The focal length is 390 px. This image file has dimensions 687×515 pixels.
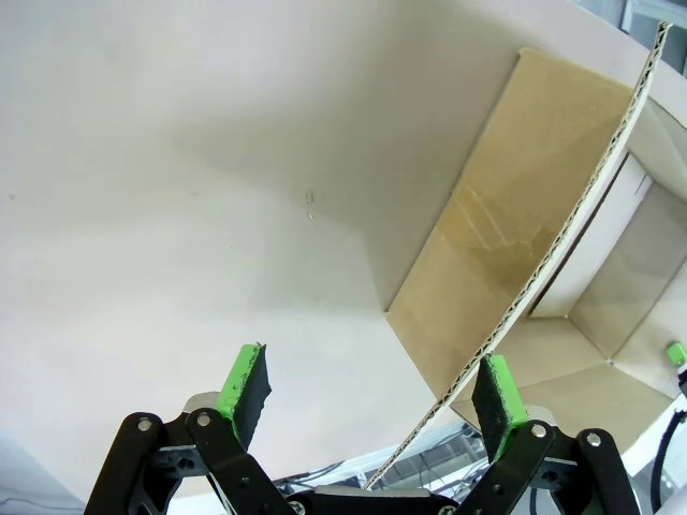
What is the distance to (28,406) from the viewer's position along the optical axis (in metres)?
0.245

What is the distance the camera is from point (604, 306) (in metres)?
0.431

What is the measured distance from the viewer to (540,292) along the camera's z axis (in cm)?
41.8

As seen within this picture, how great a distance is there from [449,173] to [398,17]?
120 millimetres

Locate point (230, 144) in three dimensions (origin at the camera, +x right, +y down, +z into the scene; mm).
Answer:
(-63, -66, 204)

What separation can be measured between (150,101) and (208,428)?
163 millimetres

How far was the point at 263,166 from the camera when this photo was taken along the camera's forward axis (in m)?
0.220

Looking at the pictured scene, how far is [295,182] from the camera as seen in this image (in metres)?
0.234

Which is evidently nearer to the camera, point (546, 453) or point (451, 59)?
point (546, 453)

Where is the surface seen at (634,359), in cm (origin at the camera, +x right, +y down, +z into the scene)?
(36.2, 12.1, 37.7)

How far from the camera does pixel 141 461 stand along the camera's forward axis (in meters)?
0.081

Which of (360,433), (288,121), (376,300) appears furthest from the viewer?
(360,433)

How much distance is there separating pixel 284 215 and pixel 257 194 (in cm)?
2.4

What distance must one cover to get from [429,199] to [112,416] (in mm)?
331

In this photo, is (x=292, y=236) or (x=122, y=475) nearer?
(x=122, y=475)

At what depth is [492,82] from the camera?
0.240 metres

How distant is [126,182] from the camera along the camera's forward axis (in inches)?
7.55

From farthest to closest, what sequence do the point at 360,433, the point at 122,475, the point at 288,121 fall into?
the point at 360,433, the point at 288,121, the point at 122,475

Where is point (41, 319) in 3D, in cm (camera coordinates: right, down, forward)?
(-21.2, 3.9, 21.2)

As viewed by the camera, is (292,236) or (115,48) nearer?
(115,48)

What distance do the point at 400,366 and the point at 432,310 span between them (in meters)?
0.139

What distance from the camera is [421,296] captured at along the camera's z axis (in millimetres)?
299
